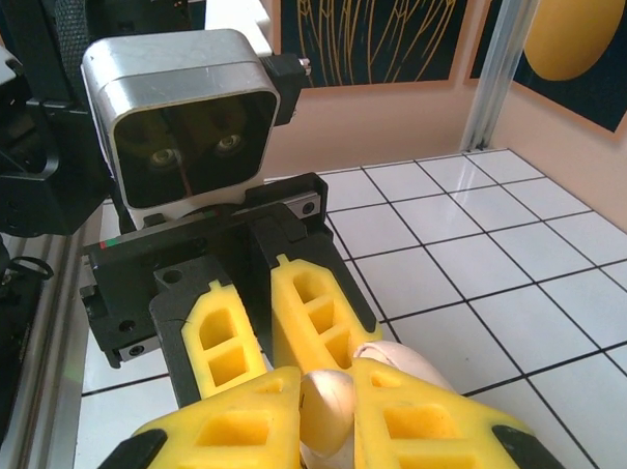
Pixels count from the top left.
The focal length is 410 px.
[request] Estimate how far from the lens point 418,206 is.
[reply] 607 mm
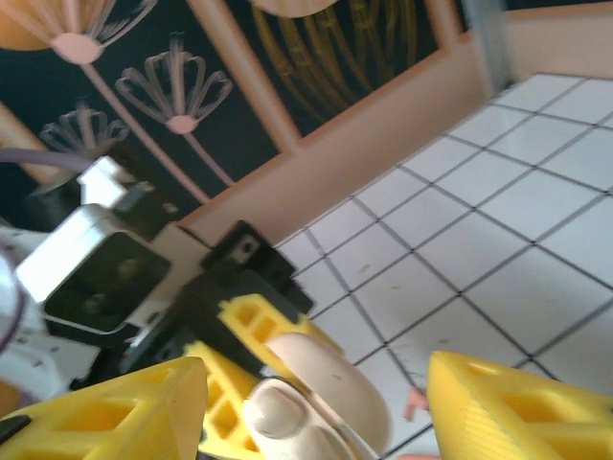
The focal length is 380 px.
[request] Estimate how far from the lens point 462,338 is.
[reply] 380 mm
